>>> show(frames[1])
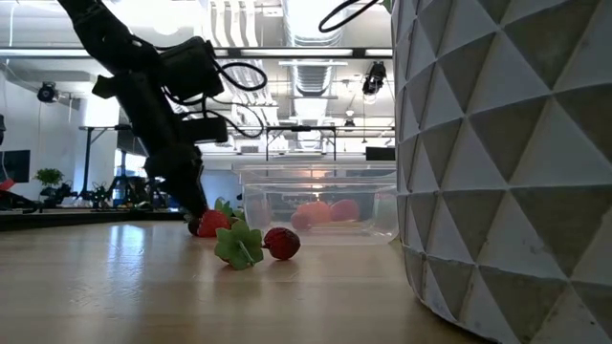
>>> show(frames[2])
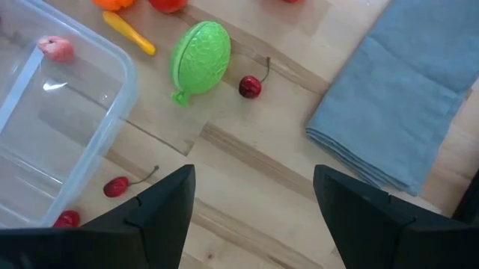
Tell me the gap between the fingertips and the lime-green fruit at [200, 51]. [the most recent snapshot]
0.145 m
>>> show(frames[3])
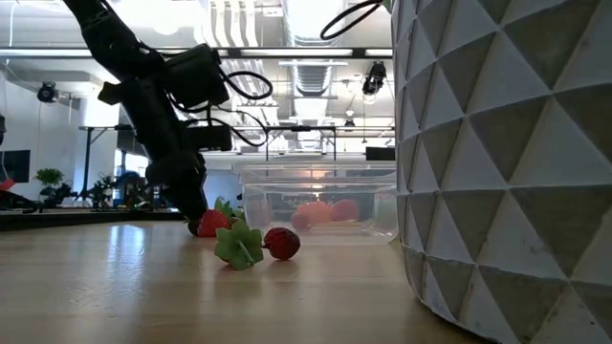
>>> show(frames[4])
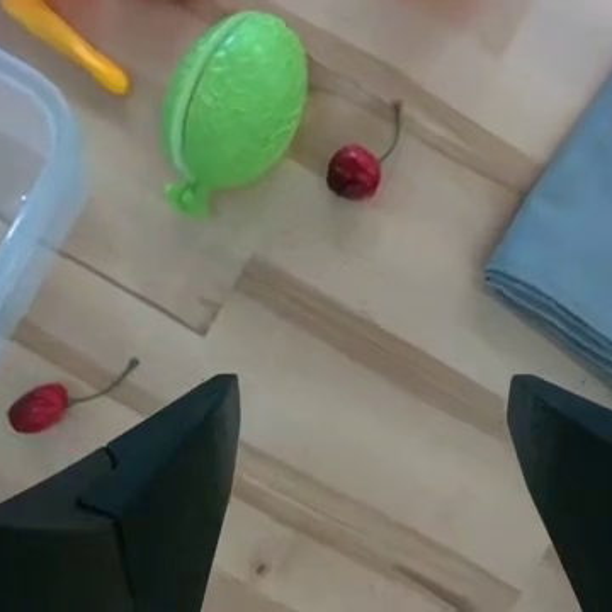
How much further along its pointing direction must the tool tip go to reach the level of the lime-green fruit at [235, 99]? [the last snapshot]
0.121 m
